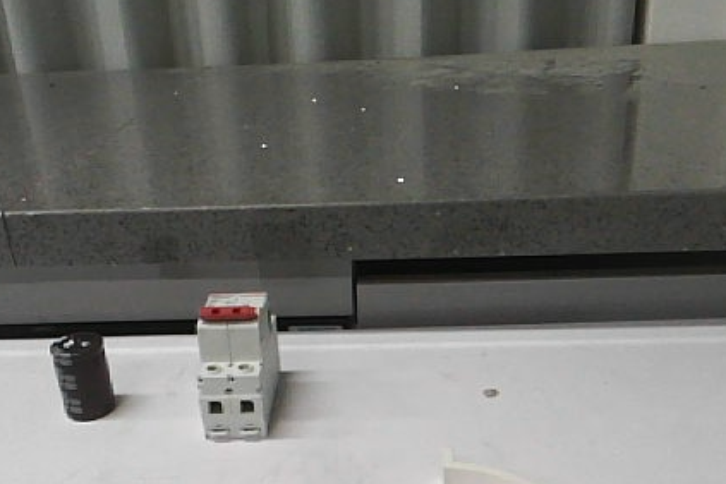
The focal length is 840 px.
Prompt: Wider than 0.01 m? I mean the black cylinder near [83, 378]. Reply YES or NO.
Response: YES

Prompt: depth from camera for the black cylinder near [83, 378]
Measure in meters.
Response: approx. 0.493 m

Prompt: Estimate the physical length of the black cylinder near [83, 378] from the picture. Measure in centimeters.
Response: approx. 5.3 cm

